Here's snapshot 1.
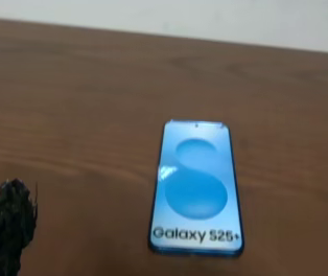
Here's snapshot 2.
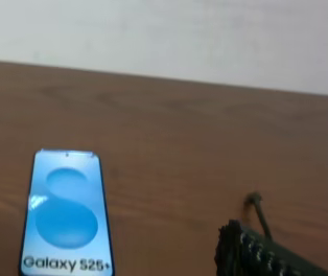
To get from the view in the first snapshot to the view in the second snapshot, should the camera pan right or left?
Right.
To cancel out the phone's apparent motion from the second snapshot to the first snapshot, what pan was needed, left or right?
Right.
